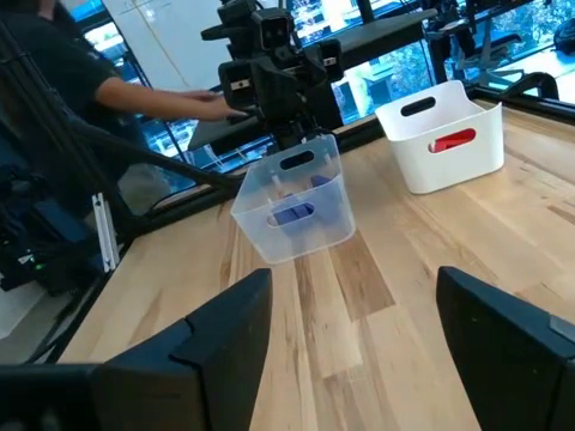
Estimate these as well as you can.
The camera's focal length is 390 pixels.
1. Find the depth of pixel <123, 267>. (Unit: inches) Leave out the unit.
26.9
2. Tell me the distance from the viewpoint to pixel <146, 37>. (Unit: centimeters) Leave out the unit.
306.2
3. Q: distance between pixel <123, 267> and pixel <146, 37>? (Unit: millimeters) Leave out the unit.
2892
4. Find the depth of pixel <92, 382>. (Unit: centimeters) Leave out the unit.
3.8
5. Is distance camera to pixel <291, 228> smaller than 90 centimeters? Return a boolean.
True
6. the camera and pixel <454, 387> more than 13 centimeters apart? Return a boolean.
True
